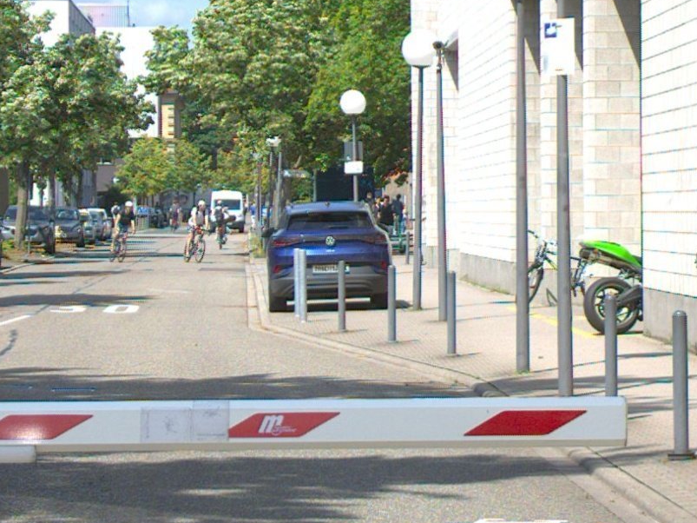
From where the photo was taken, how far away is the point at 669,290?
3163cm

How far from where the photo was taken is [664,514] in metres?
14.6

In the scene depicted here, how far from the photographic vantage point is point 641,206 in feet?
121

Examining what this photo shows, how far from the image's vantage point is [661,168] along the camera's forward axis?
3681 cm

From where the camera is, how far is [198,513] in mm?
14230

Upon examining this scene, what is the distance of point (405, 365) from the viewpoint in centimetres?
2856

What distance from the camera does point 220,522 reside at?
1381 cm
